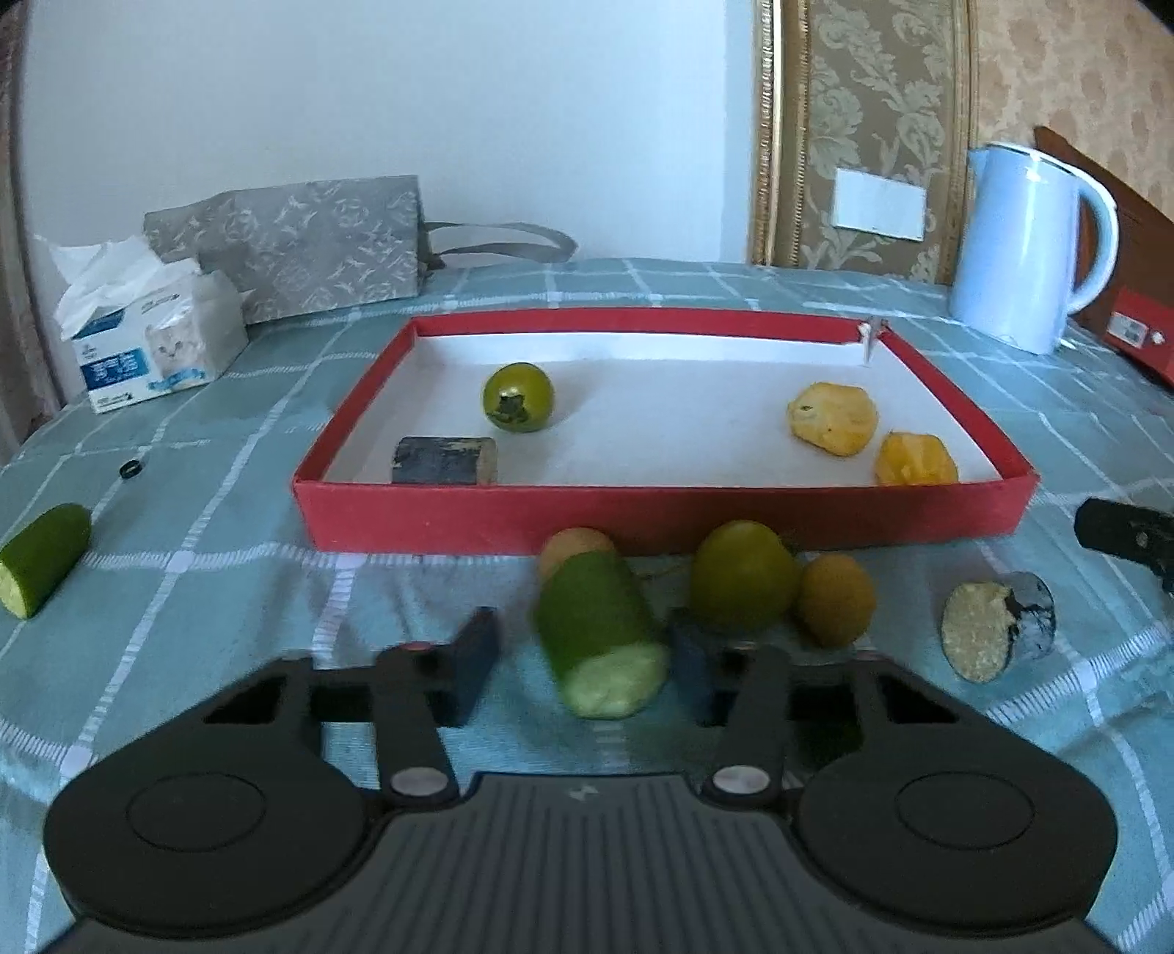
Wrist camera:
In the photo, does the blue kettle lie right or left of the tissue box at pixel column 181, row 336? Right
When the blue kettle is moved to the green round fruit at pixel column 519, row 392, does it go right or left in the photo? Left
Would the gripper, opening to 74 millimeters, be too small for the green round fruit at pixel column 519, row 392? No
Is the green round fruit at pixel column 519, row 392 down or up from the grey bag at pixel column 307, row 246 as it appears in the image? Down
